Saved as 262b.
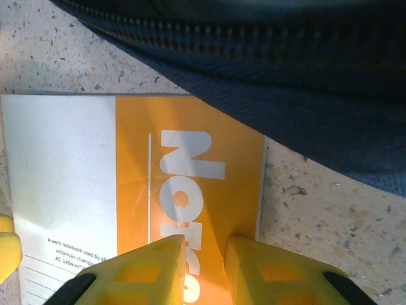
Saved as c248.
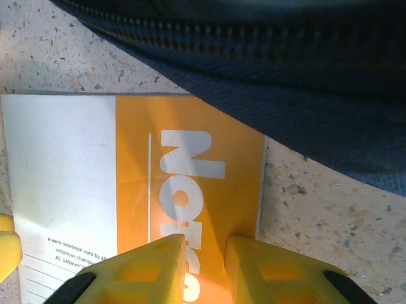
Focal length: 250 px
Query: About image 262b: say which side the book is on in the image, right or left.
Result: Left.
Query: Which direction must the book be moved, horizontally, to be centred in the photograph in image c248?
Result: Right.
